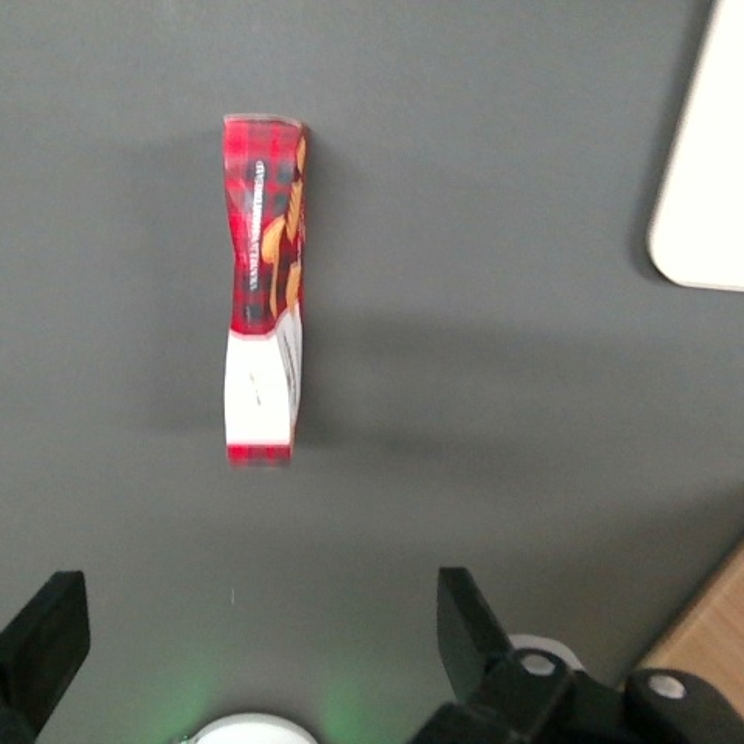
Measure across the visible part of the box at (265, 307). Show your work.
Physical size ~ 21.5 cm
Edge pixels: (265, 117), (265, 462)
Apparent size = 462 - 117 = 345 px
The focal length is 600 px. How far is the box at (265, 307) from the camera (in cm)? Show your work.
Depth = focal length * physical size / apparent size = 600 * 21.5 / 345 = 37.4 cm
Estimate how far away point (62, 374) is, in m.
0.482
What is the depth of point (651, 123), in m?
0.411
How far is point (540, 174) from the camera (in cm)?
42.4
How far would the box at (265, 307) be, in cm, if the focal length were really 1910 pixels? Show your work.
Depth = focal length * physical size / apparent size = 1910 * 21.5 / 345 = 119.0 cm
